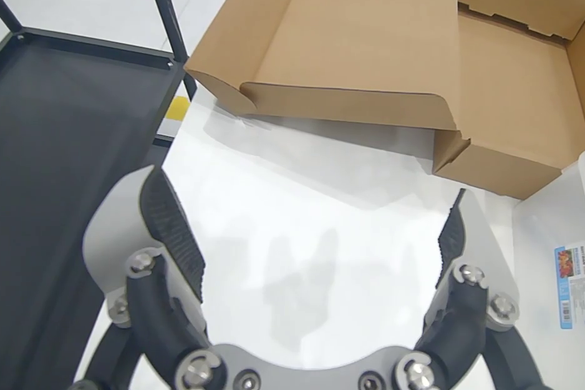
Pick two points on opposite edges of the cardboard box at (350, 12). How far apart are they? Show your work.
True size ≈ 24.6 cm
Edge pixels: (224, 4), (457, 20)
Apparent size = √((457 − 224)² + (20 − 4)²) = 234 px
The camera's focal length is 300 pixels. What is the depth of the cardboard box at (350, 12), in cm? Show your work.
Distance from the camera = focal length × true size / apparent size = 300 × 24.6 / 234 = 31.5 cm
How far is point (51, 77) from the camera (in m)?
0.511
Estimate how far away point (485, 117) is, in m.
0.347
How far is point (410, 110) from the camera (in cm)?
23.4
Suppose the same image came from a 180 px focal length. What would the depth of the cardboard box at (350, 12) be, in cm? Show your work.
Distance from the camera = focal length × true size / apparent size = 180 × 24.6 / 234 = 18.9 cm
